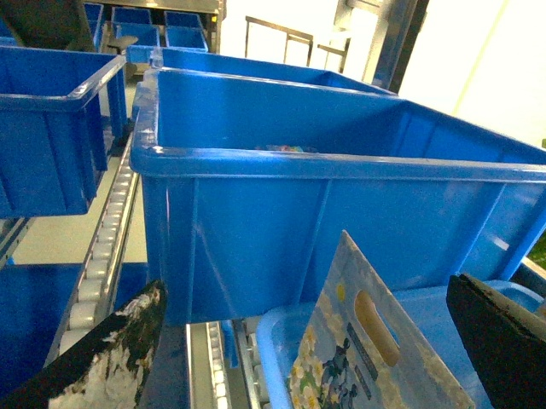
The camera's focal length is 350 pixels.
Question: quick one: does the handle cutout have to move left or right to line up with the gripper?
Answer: left

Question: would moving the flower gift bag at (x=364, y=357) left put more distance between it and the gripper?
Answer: no

